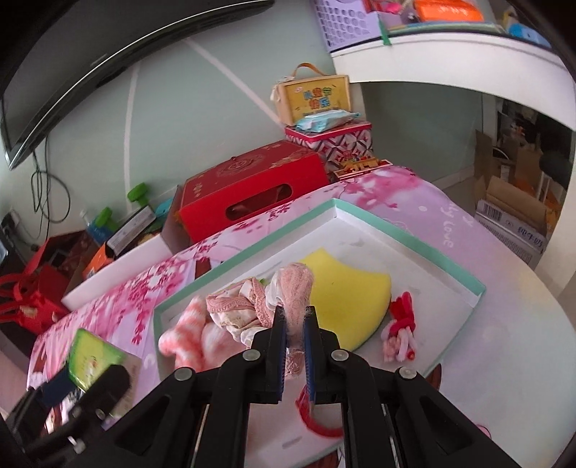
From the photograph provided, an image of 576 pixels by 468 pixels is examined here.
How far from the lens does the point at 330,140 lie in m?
0.502

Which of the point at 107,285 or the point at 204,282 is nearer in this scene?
the point at 204,282

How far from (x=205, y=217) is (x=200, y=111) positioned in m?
0.362

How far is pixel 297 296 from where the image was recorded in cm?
12.0

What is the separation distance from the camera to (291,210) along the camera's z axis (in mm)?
366

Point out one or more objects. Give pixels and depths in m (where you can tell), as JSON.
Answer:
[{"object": "tray", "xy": [405, 237], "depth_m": 0.217}, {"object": "pink lace cloth", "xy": [259, 306]}, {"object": "red hair tie", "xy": [400, 324]}, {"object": "yellow sponge", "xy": [346, 292], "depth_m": 0.176}, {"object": "pink striped sock", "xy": [184, 335], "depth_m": 0.169}, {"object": "red tape ring", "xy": [314, 424]}]

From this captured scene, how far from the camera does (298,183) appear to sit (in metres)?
0.472

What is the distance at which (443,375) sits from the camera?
129 millimetres

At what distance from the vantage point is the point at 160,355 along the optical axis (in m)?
0.193

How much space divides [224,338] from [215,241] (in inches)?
9.22

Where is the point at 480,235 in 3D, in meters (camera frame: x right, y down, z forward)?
(0.254, -0.025, 0.217)

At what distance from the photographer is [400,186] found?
1.090 ft

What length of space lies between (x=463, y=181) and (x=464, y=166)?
0.108 meters

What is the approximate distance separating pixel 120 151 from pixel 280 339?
73.9 centimetres

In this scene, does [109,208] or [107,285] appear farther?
[109,208]

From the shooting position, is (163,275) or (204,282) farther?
(163,275)

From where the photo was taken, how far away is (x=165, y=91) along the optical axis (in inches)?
16.97

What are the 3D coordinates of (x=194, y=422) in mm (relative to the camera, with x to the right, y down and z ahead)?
(-32, 55, 51)
